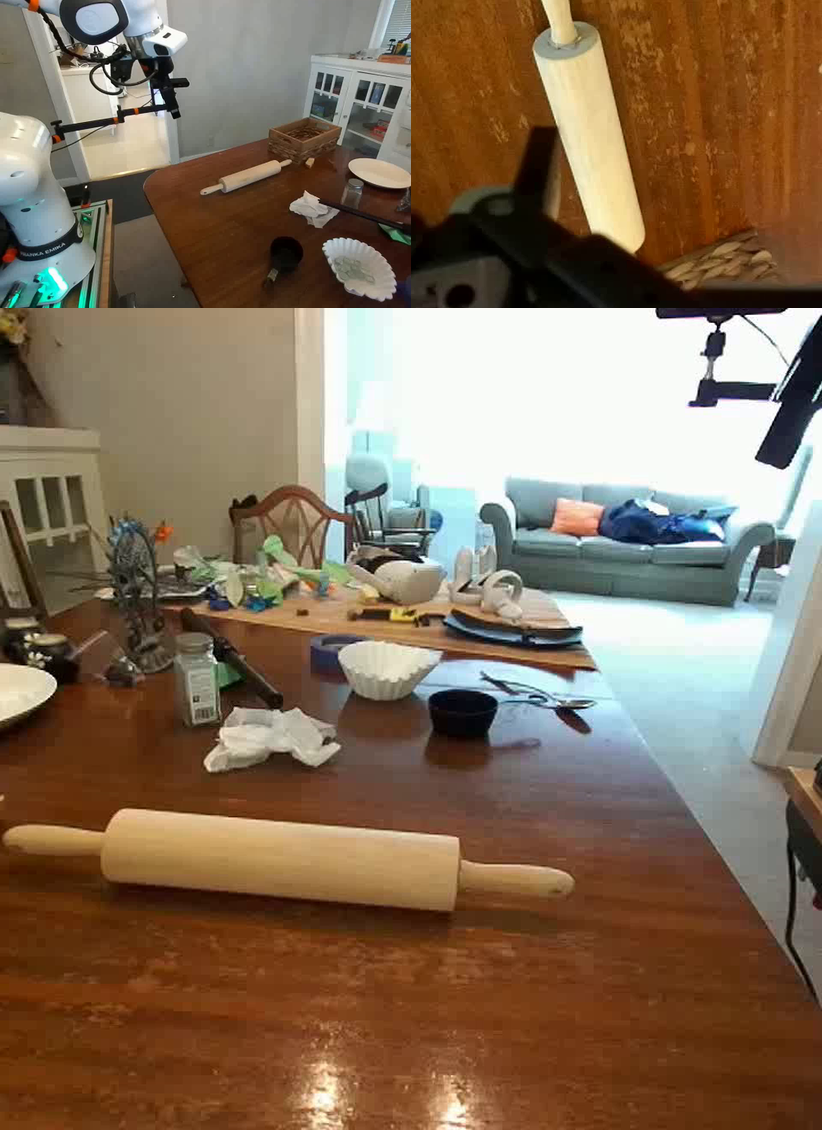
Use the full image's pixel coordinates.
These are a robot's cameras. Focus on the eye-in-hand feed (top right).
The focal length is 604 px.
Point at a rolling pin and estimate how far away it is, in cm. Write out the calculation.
Location: (593, 133)
Endpoints: (550, 106), (612, 88)
Apparent span = √((612 − 550)² + (106 − 88)²) = 65 px
Real span ≈ 5.7 cm
Depth = focal length × real span ÷ apparent span = 604 × 5.7 ÷ 65 = 53.0 cm
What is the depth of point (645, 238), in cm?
73.4
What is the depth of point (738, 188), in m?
0.728
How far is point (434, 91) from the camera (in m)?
0.532
